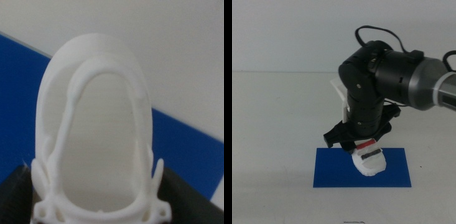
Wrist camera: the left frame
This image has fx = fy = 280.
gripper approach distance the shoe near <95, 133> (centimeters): 1.7
